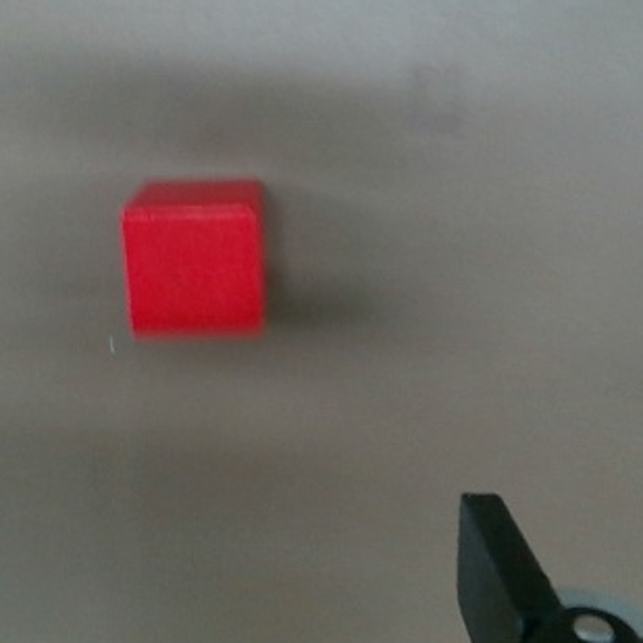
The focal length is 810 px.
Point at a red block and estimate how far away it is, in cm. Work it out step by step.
Pixel: (192, 234)
Endpoints: (126, 259), (263, 256)
Size in pixels = sqrt((263 - 126)^2 + (259 - 256)^2) = 137 px
True size: about 4.9 cm
Distance = focal length * true size / size in pixels = 810 * 4.9 / 137 = 29.0 cm
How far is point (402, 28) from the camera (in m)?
0.316
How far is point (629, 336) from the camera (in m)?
0.346
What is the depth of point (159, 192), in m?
0.318
